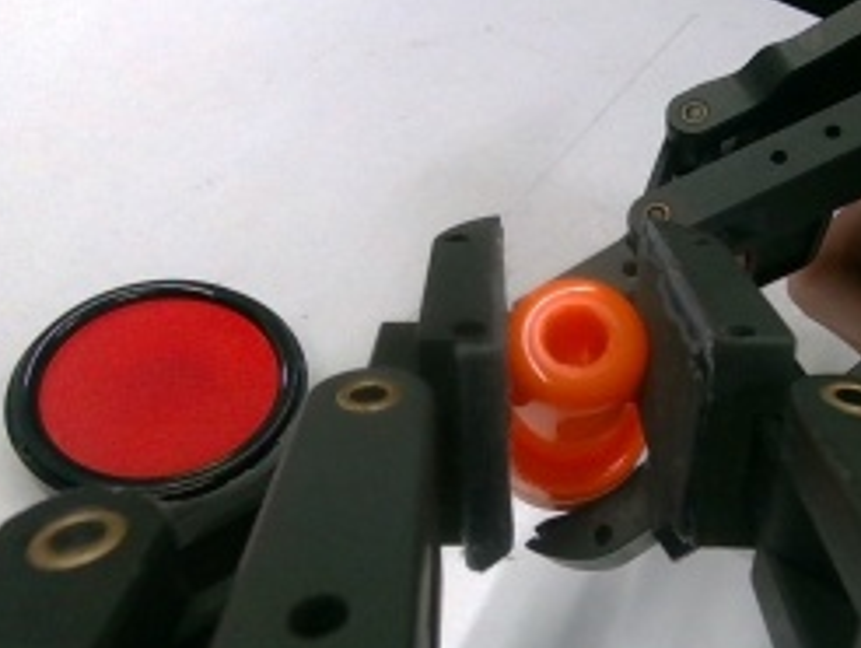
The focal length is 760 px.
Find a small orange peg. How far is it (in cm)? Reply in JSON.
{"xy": [575, 334], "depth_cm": 10.5}
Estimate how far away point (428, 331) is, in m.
0.086
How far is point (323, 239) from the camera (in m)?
0.245
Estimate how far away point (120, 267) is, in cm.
22.1
